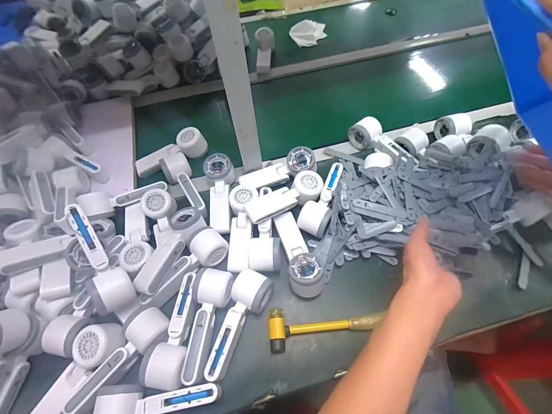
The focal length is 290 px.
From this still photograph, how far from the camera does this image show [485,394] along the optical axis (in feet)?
3.326

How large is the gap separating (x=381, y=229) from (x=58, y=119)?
0.723 meters

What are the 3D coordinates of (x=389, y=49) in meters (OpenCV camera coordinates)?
(0.358, -0.493, 0.907)

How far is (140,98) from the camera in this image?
0.749 m

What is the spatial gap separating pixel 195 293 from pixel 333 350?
9.30 inches

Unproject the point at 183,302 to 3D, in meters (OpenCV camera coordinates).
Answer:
(-0.150, 0.153, 0.465)

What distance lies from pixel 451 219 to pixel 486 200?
0.263 ft

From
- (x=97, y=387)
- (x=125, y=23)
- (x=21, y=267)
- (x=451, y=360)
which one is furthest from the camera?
(x=451, y=360)

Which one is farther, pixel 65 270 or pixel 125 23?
pixel 125 23

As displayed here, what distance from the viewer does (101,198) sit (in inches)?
22.36

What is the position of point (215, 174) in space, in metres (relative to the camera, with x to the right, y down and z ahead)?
(-0.121, -0.066, 0.583)

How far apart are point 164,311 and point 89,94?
647mm

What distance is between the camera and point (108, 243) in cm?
51.4

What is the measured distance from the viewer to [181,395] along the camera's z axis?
1.297 feet

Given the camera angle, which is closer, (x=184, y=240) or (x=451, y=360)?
(x=184, y=240)

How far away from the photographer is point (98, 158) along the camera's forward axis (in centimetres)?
62.4

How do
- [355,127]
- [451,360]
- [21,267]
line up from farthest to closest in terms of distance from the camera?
[451,360]
[355,127]
[21,267]

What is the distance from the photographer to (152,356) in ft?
1.342

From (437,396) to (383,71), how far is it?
2.791 feet

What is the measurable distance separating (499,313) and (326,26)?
96.2cm

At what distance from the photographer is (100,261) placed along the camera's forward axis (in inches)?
16.85

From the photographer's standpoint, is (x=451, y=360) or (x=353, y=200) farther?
(x=451, y=360)

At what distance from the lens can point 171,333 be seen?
1.440ft
